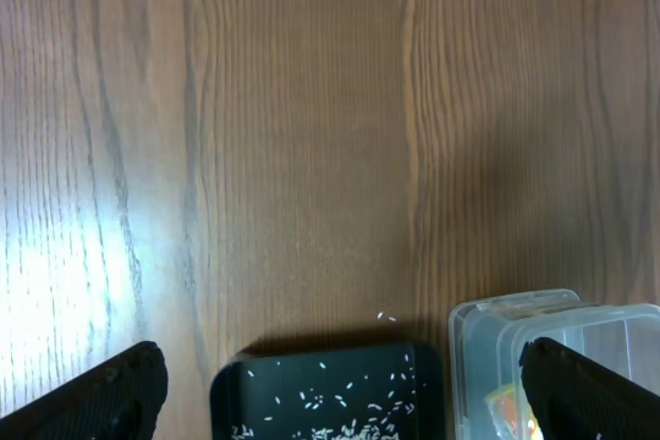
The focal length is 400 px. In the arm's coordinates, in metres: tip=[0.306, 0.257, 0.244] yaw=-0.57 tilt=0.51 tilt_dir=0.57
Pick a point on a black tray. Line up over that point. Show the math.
Black tray: pixel (268, 390)
Going straight down, the gripper lands at: (272, 260)
Offset right in the image ≈ -0.003 m
Offset up in the image ≈ -0.111 m
Image right, in the arm's axes = (cos(yaw), sin(yaw)) = (cos(-0.57), sin(-0.57)) = (0.842, -0.540)
Image up, in the arm's axes = (-sin(yaw), cos(yaw)) = (0.540, 0.842)
Move = offset right × image right + offset up × image up = -0.003 × (0.842, -0.540) + (-0.111) × (0.540, 0.842) = (-0.062, -0.092) m
Goal = tip + move = (0.306, 0.257) + (-0.062, -0.092) = (0.244, 0.165) m
Length of the move = √((-0.062)² + (-0.092)²) = 0.111 m
Lined up before moving (within 0.02 m)? 0.111 ≥ 0.02, so no
